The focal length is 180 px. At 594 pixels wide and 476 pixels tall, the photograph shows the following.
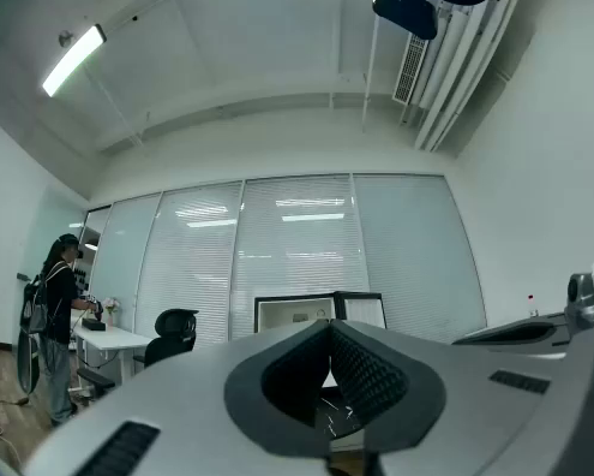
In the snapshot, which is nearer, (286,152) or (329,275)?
(329,275)

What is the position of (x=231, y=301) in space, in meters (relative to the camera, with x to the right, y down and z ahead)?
(-0.543, 0.511, 1.427)

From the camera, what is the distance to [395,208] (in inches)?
59.57

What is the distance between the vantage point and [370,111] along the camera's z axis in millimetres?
2016

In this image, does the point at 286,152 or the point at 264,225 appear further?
the point at 286,152

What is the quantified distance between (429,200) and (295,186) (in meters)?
1.361

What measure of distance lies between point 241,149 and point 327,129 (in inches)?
41.74

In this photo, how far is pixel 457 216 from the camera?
1377 mm

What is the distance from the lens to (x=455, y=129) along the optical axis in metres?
1.523

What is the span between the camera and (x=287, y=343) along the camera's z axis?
83mm

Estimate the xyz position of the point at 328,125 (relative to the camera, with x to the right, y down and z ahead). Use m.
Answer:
(0.354, -1.402, 1.989)

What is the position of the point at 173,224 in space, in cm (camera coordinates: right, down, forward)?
(-131.8, -13.4, 177.8)

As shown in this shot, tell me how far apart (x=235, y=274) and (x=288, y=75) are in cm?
217.4

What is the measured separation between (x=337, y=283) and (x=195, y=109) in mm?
2726

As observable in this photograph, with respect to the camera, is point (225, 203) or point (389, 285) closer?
point (389, 285)

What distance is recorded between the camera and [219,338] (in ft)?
4.352

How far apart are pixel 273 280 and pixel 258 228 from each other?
18.99 inches

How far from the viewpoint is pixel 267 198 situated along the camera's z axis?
68.16 inches

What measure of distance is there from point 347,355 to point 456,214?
205.8cm

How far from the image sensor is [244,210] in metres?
1.716

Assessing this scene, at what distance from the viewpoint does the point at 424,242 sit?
1362 millimetres
